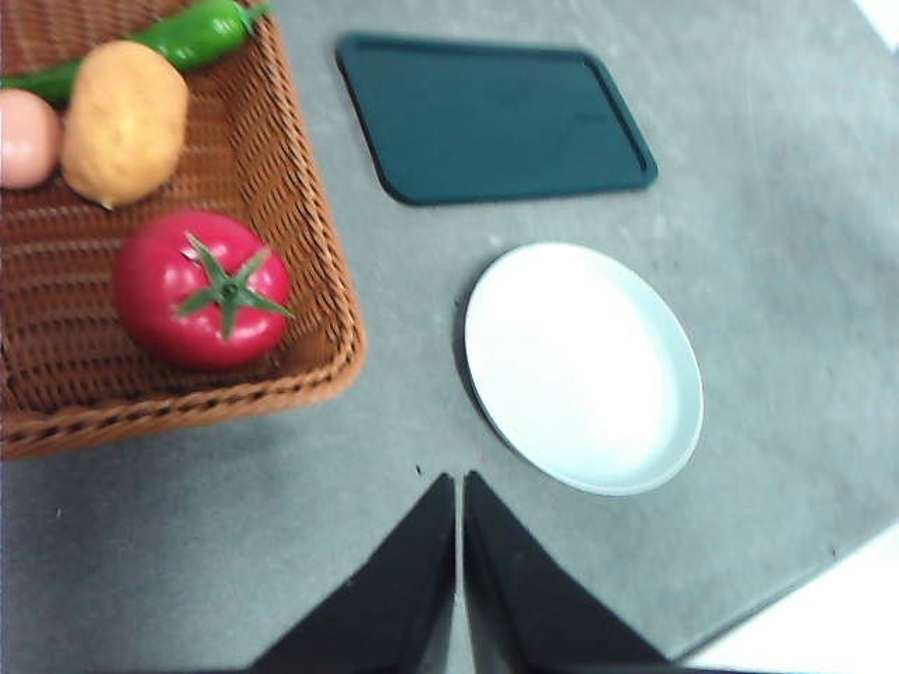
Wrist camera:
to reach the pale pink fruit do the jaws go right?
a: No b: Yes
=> a
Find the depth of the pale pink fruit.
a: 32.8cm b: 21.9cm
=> a
